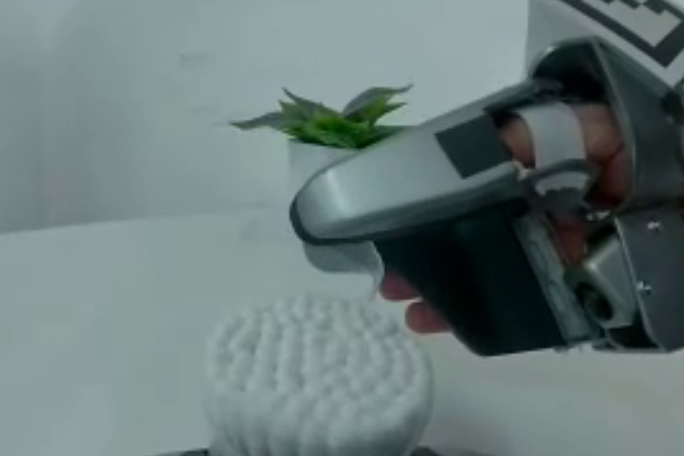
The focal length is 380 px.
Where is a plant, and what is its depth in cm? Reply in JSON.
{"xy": [354, 126], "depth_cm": 36.4}
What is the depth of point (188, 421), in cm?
16.9
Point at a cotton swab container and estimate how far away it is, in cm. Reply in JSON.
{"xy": [336, 441], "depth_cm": 6.9}
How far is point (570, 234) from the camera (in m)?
0.149
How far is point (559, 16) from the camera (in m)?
0.115
